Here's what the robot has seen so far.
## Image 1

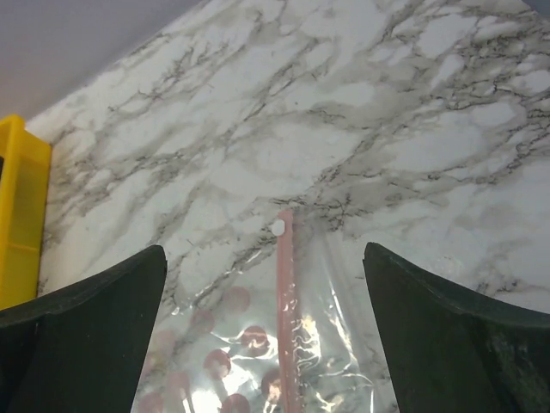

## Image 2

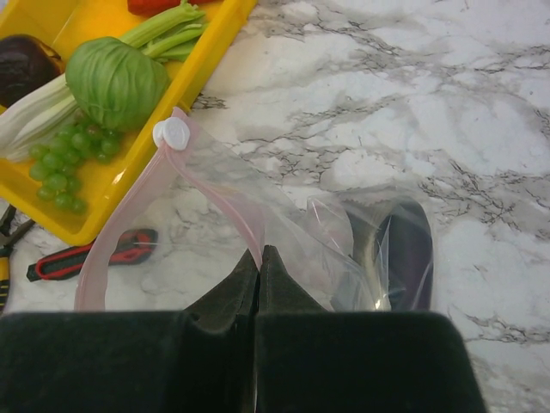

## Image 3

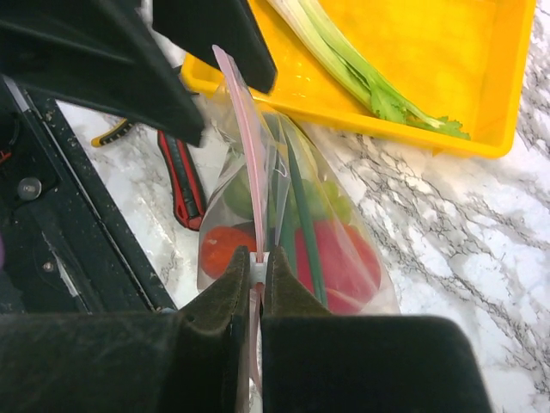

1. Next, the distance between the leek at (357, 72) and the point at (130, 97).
13.5 inches.
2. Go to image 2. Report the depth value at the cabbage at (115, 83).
12.4 inches.
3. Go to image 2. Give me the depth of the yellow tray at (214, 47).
14.8 inches.
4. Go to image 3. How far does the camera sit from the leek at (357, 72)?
16.1 inches.
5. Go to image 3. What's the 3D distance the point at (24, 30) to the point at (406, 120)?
14.7 inches.
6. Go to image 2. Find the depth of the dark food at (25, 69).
14.6 inches.
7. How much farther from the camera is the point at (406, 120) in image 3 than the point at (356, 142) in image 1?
2.8 inches.
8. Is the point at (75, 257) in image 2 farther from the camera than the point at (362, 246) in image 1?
Yes.
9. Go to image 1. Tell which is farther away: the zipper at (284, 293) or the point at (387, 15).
The point at (387, 15).
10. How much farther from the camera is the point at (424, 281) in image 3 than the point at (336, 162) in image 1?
3.1 inches.
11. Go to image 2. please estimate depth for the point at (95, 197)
15.8 inches.
